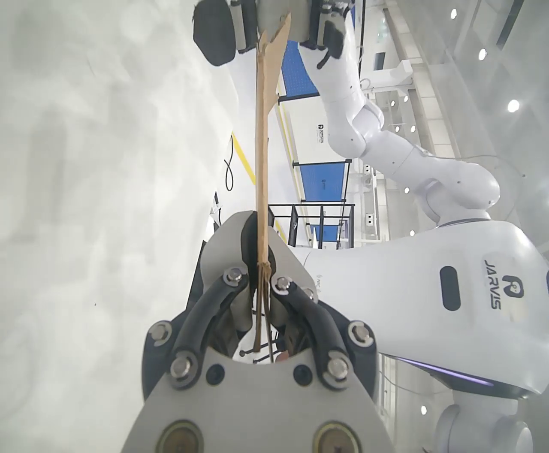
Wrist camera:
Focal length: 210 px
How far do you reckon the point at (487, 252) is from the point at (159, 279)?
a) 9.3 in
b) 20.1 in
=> b)
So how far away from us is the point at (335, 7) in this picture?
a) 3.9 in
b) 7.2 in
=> b)
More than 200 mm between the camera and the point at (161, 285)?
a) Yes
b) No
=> a)
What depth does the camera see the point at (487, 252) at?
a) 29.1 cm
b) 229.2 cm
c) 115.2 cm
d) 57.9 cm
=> a)
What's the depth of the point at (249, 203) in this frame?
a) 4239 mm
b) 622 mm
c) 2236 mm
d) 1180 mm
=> c)
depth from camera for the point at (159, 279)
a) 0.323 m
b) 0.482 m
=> a)
